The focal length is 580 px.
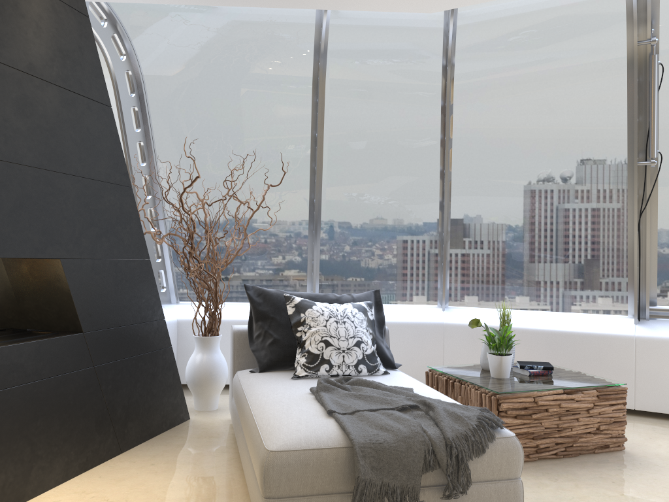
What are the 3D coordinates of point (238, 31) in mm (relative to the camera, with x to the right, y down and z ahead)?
(-799, -1830, 4838)

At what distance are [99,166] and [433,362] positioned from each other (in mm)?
3328

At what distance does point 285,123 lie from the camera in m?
5.23

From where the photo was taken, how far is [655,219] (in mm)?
4669

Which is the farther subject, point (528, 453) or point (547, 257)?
point (547, 257)

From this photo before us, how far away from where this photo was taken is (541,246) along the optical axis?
5.19m

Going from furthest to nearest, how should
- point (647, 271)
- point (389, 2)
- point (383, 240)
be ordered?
point (383, 240) > point (647, 271) > point (389, 2)

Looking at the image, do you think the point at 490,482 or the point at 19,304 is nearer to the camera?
the point at 490,482

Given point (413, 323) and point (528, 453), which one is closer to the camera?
point (528, 453)

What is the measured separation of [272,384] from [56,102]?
189 cm

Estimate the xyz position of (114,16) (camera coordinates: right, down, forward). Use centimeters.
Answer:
(-178, -189, 468)

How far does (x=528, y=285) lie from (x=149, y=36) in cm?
398

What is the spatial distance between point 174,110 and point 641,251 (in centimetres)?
417

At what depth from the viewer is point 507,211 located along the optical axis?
17.2 feet

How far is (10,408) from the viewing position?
2.66 m

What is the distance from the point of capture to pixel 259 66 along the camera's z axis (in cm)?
505

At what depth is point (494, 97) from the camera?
16.6ft

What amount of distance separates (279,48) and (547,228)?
282 centimetres

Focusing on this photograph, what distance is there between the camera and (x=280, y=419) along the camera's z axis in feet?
8.67

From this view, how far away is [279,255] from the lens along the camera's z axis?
5573mm

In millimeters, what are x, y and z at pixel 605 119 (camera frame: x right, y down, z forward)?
(2195, -1064, 4684)

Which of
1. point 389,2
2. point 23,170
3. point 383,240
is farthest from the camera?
point 383,240

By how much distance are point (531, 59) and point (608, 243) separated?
1.68 m
